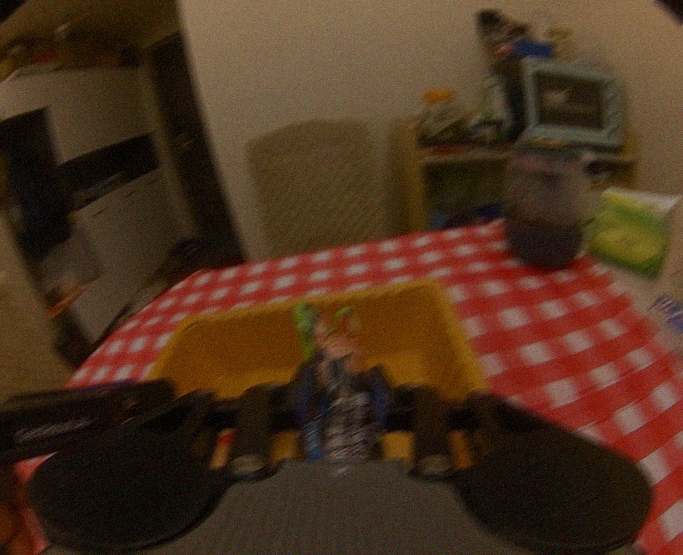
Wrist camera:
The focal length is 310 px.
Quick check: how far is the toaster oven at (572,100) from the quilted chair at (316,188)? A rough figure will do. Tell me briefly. Estimated: 100 cm.
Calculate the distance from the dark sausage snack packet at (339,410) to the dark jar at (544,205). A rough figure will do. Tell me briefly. I get 37 cm.
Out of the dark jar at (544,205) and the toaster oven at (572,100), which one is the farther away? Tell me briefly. The toaster oven, it's more distant.
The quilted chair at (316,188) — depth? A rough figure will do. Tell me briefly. About 104 cm.
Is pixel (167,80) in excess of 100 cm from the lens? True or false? true
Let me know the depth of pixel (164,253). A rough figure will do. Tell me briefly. Around 255 cm.
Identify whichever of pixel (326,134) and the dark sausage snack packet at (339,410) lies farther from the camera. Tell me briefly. That would be pixel (326,134).
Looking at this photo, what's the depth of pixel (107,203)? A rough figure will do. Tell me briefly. It's about 185 cm away.
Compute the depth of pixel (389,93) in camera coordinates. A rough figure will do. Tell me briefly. Roughly 104 cm from the viewpoint.
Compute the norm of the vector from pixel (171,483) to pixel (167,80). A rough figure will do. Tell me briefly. ~344 cm
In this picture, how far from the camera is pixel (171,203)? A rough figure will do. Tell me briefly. Roughly 271 cm.
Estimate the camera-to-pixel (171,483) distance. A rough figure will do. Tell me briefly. Roughly 5 cm from the viewpoint.
